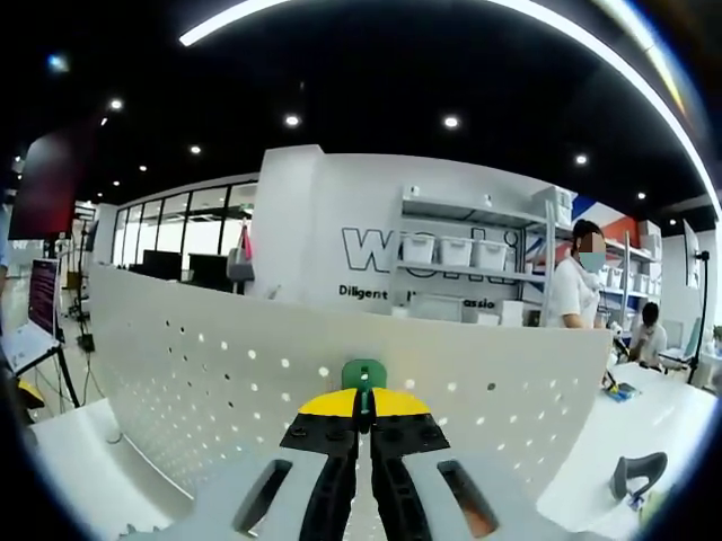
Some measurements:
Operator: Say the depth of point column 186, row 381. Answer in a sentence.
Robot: Point column 186, row 381 appears at a camera distance of 15.7 cm.
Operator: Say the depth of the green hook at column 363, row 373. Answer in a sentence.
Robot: The green hook at column 363, row 373 appears at a camera distance of 12.7 cm.
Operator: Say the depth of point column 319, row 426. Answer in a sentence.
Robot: Point column 319, row 426 appears at a camera distance of 7.0 cm.
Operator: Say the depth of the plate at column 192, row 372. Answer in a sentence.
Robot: The plate at column 192, row 372 appears at a camera distance of 15.4 cm.
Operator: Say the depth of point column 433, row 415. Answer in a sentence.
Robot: Point column 433, row 415 appears at a camera distance of 12.6 cm.
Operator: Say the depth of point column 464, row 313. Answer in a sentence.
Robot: Point column 464, row 313 appears at a camera distance of 235.6 cm.
